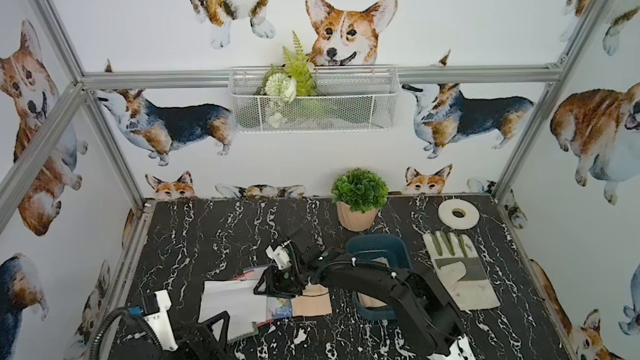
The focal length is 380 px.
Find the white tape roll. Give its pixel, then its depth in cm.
(445, 214), 119.4 cm
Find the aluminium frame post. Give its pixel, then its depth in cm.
(126, 176), 115.4 cm
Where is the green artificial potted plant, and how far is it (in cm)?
(364, 191), 101.6 cm
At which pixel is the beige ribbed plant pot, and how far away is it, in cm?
(353, 221), 110.3 cm
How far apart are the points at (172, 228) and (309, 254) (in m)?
0.535
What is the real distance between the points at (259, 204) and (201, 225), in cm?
19.3
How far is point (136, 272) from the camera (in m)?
1.065
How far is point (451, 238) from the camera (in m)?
1.115
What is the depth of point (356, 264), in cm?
72.5
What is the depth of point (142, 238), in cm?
115.7
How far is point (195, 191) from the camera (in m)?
1.252
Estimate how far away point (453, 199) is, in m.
1.235
